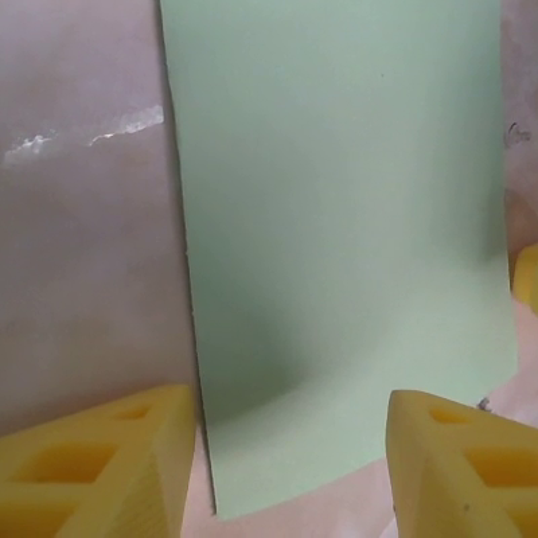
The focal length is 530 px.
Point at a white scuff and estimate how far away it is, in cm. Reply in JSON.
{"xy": [41, 147], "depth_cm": 7.8}
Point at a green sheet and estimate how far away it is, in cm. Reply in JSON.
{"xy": [332, 19], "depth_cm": 10.8}
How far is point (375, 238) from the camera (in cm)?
12.1
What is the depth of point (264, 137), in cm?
10.1
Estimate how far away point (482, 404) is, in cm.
15.4
